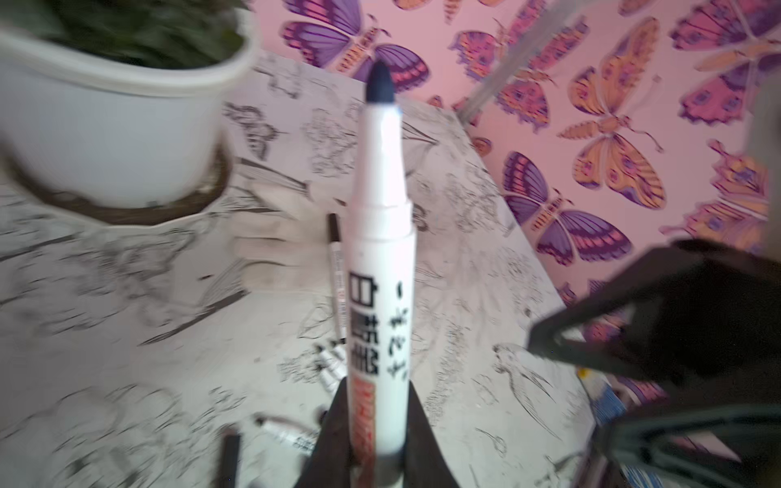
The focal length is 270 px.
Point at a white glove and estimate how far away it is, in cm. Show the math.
Pixel: (280, 239)
Edges: (282, 291), (290, 188)
Size in the image = sqrt((290 - 282)^2 + (291 - 188)^2) = 103 px
True size ≈ 11.5 cm
Depth = focal length * true size / size in the image = 270 * 11.5 / 103 = 30.1 cm
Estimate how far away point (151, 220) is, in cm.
23.2
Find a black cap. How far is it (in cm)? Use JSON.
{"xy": [380, 90], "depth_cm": 4.5}
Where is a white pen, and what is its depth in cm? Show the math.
Pixel: (378, 232)
Edges: (347, 273), (413, 273)
Size in the image = 413 - 347 = 66 px
True size ≈ 1.2 cm
Depth = focal length * true size / size in the image = 270 * 1.2 / 66 = 4.9 cm
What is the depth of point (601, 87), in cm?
56.5
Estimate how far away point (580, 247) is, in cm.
62.6
